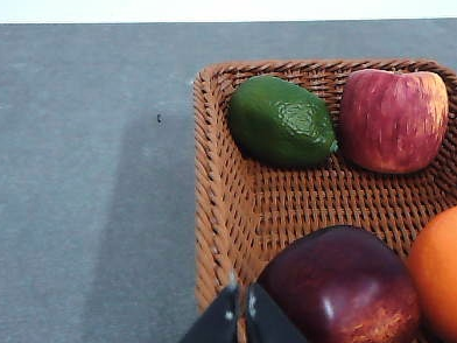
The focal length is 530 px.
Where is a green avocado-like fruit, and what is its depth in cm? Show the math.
Pixel: (280, 121)
Edge pixels: (229, 104), (337, 145)
Apparent span = sqrt((337 - 229)^2 + (145 - 104)^2) = 116 px
Real span ≈ 8.0 cm
Distance = focal length * real span / apparent span = 530 * 8.0 / 116 = 36.6 cm
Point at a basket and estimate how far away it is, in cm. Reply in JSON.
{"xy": [253, 207], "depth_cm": 33.6}
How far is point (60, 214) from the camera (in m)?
0.349
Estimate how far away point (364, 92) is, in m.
0.343
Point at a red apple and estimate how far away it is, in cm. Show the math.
Pixel: (393, 113)
Edge pixels: (339, 119), (446, 124)
Apparent span = sqrt((446 - 339)^2 + (124 - 119)^2) = 107 px
Real span ≈ 6.8 cm
Distance = focal length * real span / apparent span = 530 * 6.8 / 107 = 33.7 cm
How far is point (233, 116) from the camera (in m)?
0.370
